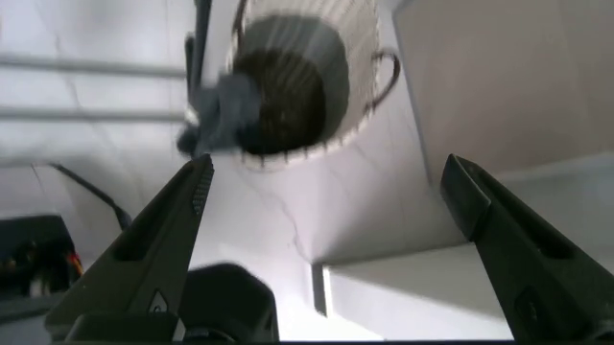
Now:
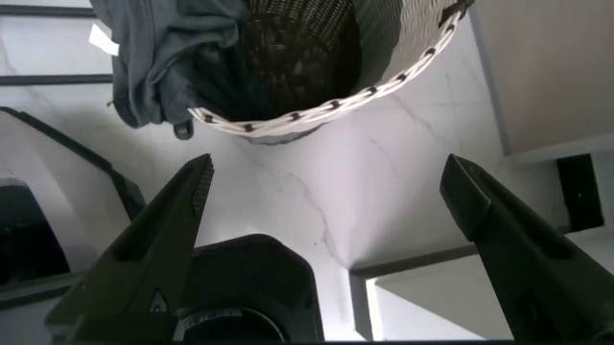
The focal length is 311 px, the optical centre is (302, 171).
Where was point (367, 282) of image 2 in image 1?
[325, 275]
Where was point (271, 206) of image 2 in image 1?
[257, 215]
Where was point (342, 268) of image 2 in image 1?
[306, 264]
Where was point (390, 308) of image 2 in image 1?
[339, 286]
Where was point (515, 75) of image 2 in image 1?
[435, 129]
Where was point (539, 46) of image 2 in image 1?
[449, 111]
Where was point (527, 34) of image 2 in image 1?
[441, 102]
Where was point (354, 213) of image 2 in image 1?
[317, 223]
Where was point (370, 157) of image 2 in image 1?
[330, 183]
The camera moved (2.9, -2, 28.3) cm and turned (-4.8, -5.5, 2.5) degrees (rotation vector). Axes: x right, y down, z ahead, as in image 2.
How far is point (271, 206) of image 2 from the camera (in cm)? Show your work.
Match in image 1: (257, 215)
Lens distortion: small
With the camera's turn undone = (257, 215) rotated by (4.8, 5.5, -2.5) degrees = (289, 190)
Parallax in x = 289 - 271 = 18 px
Pixels from centre = 289 - 302 = -13 px
Depth = (focal length · move right - pixels from centre · move ahead) / parallax = (311 · 2.9 - (-13) · 28.3) / 18 = (901.9 - (-367.9)) / 18 = 1269.8 / 18 = 70.5 cm
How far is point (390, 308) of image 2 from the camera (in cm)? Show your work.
Match in image 1: (339, 286)
Lens distortion: small
With the camera's turn undone = (339, 286) rotated by (4.8, 5.5, -2.5) degrees = (373, 257)
Parallax in y = 257 - 308 = -51 px
Pixels from centre = 257 - 171 = 86 px
Depth = (focal length · move down - pixels from centre · move ahead) / parallax = (311 · (-2) - 86 · 28.3) / (-51) = (-622 - 2433.8) / (-51) = -3055.8 / (-51) = 59.9 cm
